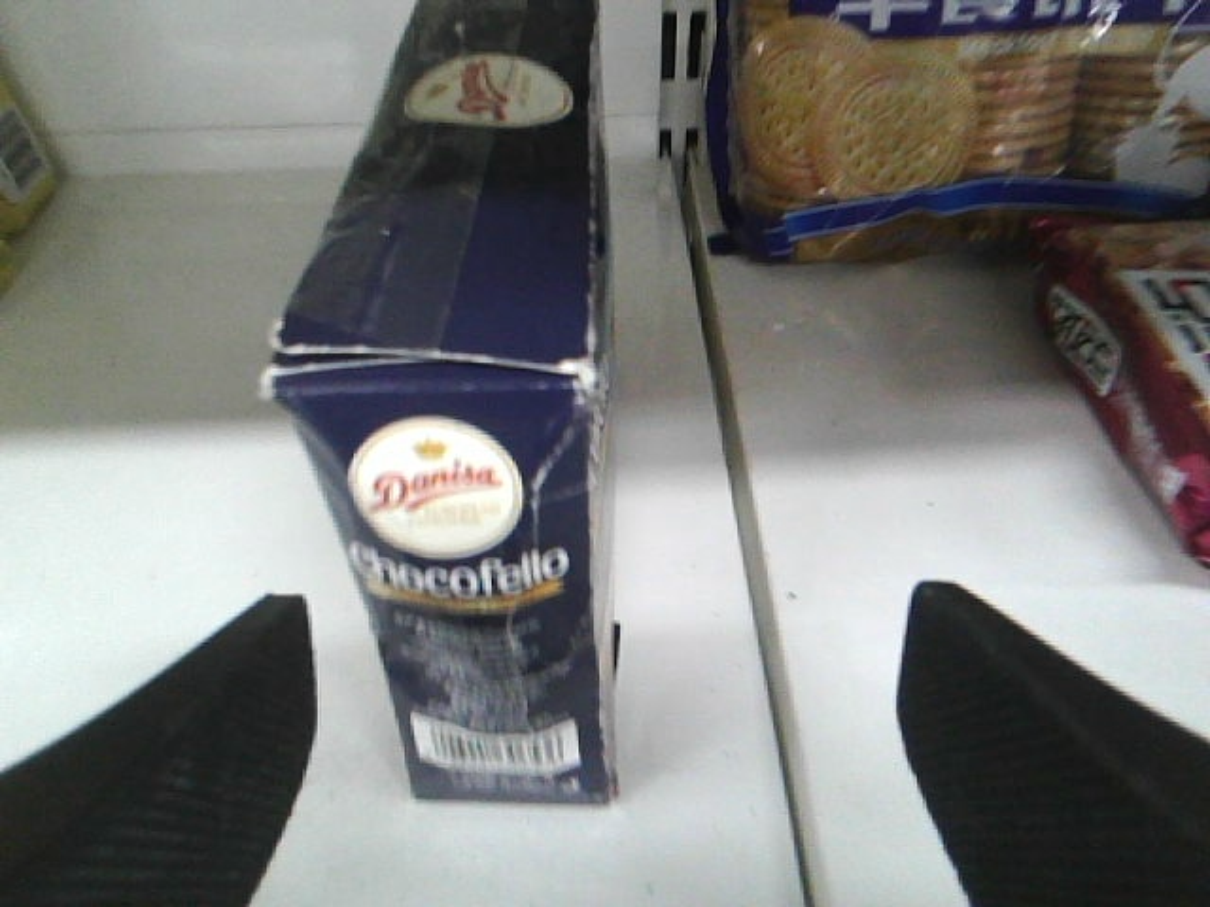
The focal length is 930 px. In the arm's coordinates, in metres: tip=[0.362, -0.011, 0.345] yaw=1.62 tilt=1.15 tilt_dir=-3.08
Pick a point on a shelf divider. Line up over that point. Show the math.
Shelf divider: at (745, 513)
Spot straight below the gripper: (614, 905)
Gap right in the picture: about 0.038 m
Gap up in the picture: about 0.104 m
Picture right, in the arm's axes = (cos(yaw), sin(yaw)) = (cos(1.62), sin(1.62)) = (-0.049, 0.999)
Picture up, in the arm's axes = (-sin(yaw), cos(yaw)) = (-0.999, -0.049)
Move = gap right * picture right + gap up * picture up = 0.038 * (-0.049, 0.999) + 0.104 * (-0.999, -0.049) = (-0.106, 0.033) m
Goal = tip + move = (0.362, -0.011) + (-0.106, 0.033) = (0.256, 0.022) m
Distance to move = sqrt((-0.106)^2 + 0.033^2) = 0.111 m
Lined up already (within 0.02 m)? 0.111 >= 0.02, so no
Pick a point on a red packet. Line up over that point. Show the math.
Red packet: at (1135, 378)
Spot straight below the gripper: (614, 905)
Gap right in the picture: about 0.137 m
Gap up in the picture: about 0.117 m
Picture right, in the arm's axes = (cos(yaw), sin(yaw)) = (cos(1.62), sin(1.62)) = (-0.049, 0.999)
Picture up, in the arm's axes = (-sin(yaw), cos(yaw)) = (-0.999, -0.049)
Move = gap right * picture right + gap up * picture up = 0.137 * (-0.049, 0.999) + 0.117 * (-0.999, -0.049) = (-0.124, 0.131) m
Goal = tip + move = (0.362, -0.011) + (-0.124, 0.131) = (0.238, 0.120) m
Distance to move = sqrt((-0.124)^2 + 0.131^2) = 0.180 m
Lined up already (within 0.02 m)? 0.180 >= 0.02, so no
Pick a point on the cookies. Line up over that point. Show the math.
Cookies: at (475, 569)
Spot straight below the gripper: (614, 905)
Gap right in the picture: about -0.020 m
Gap up in the picture: about 0.022 m
Picture right, in the arm's axes = (cos(yaw), sin(yaw)) = (cos(1.62), sin(1.62)) = (-0.049, 0.999)
Picture up, in the arm's axes = (-sin(yaw), cos(yaw)) = (-0.999, -0.049)
Move = gap right * picture right + gap up * picture up = -0.020 * (-0.049, 0.999) + 0.022 * (-0.999, -0.049) = (-0.021, -0.021) m
Goal = tip + move = (0.362, -0.011) + (-0.021, -0.021) = (0.341, -0.032) m
Distance to move = sqrt((-0.021)^2 + (-0.021)^2) = 0.030 m
Lined up already (within 0.02 m)? 0.030 >= 0.02, so no
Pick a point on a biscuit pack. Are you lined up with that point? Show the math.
Biscuit pack: at (908, 114)
Spot straight below the gripper: (614, 905)
Gap right in the picture: about 0.097 m
Gap up in the picture: about 0.222 m
Picture right, in the arm's axes = (cos(yaw), sin(yaw)) = (cos(1.62), sin(1.62)) = (-0.049, 0.999)
Picture up, in the arm's axes = (-sin(yaw), cos(yaw)) = (-0.999, -0.049)
Move = gap right * picture right + gap up * picture up = 0.097 * (-0.049, 0.999) + 0.222 * (-0.999, -0.049) = (-0.227, 0.086) m
Goal = tip + move = (0.362, -0.011) + (-0.227, 0.086) = (0.135, 0.075) m
Distance to move = sqrt((-0.227)^2 + 0.086^2) = 0.243 m
Lined up (within 0.02 m)? 0.243 >= 0.02, so no
